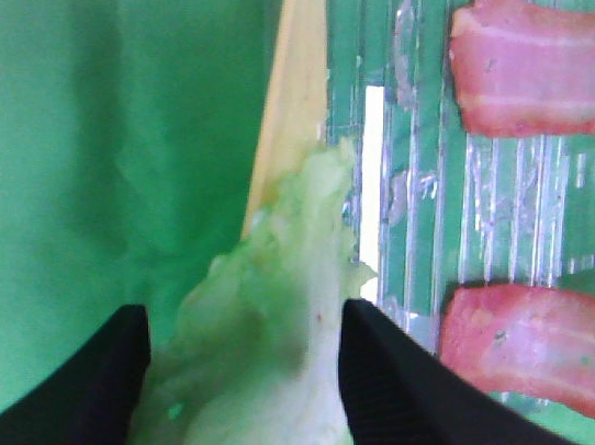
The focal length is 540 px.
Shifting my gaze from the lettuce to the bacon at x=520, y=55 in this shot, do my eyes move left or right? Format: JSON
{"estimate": "right"}

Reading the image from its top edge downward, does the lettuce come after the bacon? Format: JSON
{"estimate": "yes"}

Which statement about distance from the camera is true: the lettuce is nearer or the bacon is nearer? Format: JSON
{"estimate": "the lettuce is nearer"}

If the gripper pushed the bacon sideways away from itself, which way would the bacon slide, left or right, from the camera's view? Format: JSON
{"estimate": "right"}

